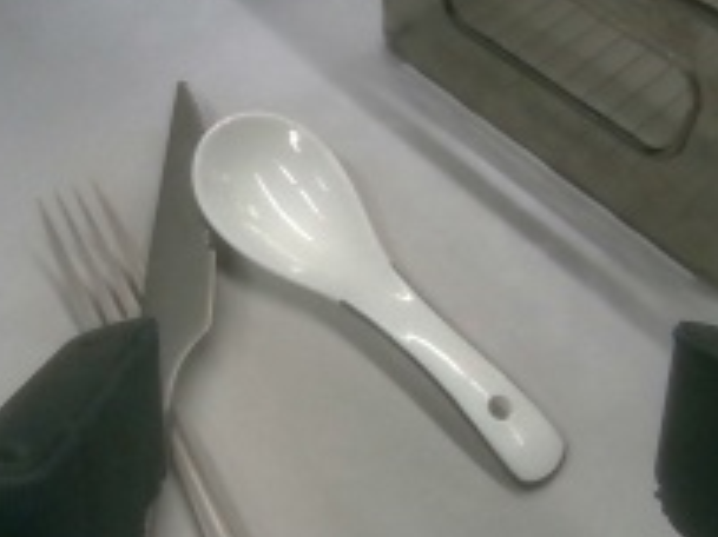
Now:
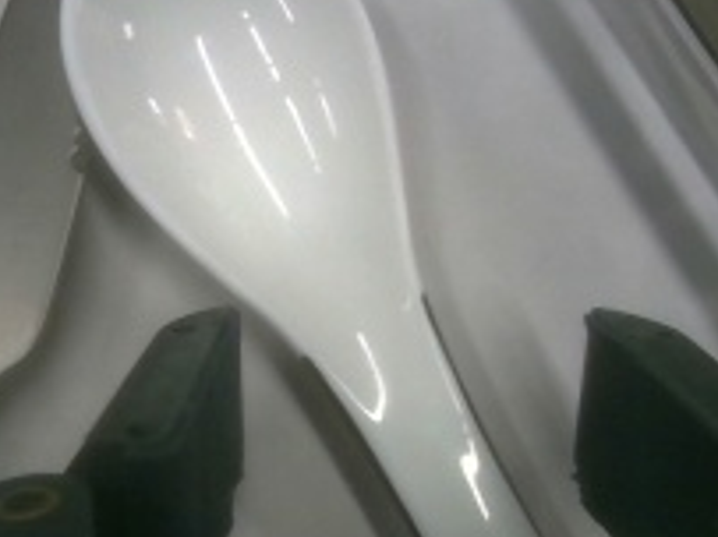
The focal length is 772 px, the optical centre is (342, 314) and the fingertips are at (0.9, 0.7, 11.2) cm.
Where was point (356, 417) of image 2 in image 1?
[372, 319]
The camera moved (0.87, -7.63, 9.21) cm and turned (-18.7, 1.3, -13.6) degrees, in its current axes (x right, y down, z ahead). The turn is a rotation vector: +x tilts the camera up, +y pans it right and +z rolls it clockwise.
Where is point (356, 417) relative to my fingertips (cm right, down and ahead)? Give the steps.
Same point in image 1: (372, 319)
Lens distortion: small
Without the rotation = (372, 319) rotated by (18.7, -1.3, 13.6) degrees = (384, 66)
Parallax in y = 66 - 417 = -351 px
Pixels from centre = 66 - 314 = -248 px
Depth = (focal length * move down - pixels from centre * move ahead) / parallax = (772 * (-7.63) - (-248) * 9.21) / (-351) = (-5890.36 - (-2284.08)) / (-351) = -3606.28 / (-351) = 10.3 cm
Right of the camera = (x - centre x) * depth / focal length = (356 - 342) * 10.3 / 772 = 0.2 cm
Down from the camera = (y - centre y) * depth / focal length = (417 - 314) * 10.3 / 772 = 1.4 cm
Offset = (right, down, depth) - fingertips = (0.2, 1.4, 10.3) - (0.9, 0.7, 11.2) = (-0.7, 0.7, -0.9) cm
Would the fingertips close on that exact spot? yes
